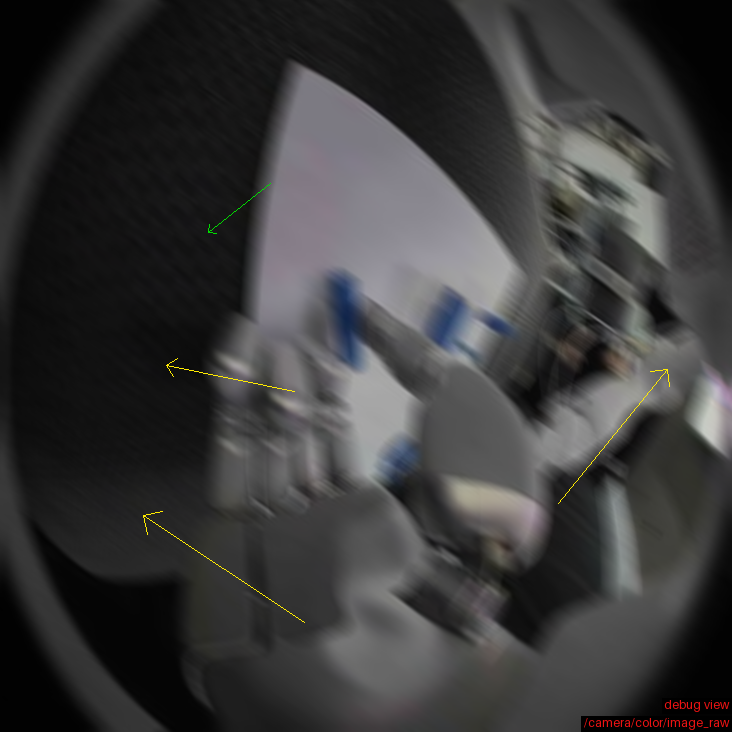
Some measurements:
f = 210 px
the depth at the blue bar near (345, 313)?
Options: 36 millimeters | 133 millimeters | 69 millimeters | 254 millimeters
133 millimeters
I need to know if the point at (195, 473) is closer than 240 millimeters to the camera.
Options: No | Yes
Yes
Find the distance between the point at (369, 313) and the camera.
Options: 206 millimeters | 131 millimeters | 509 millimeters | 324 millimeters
131 millimeters
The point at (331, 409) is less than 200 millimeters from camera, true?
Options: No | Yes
Yes
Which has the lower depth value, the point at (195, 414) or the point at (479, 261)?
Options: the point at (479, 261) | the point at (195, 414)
the point at (195, 414)
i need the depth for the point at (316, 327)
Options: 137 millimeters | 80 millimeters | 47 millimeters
137 millimeters
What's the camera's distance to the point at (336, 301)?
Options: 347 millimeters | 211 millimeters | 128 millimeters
128 millimeters
